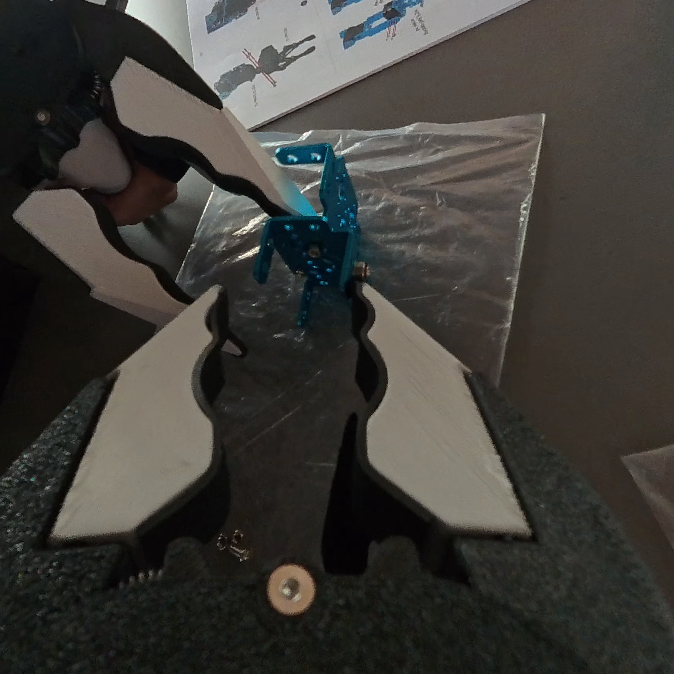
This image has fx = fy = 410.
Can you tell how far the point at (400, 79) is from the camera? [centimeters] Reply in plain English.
In camera coordinates, the point at (400, 79) has a depth of 23.8 centimeters.
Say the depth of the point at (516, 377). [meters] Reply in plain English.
The range from the camera to the point at (516, 377) is 0.165 meters.
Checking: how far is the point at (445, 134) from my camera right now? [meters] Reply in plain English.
Relative to the camera, the point at (445, 134) sits at a depth of 0.215 meters.
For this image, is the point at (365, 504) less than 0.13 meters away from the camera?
yes
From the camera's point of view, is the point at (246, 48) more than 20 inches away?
no
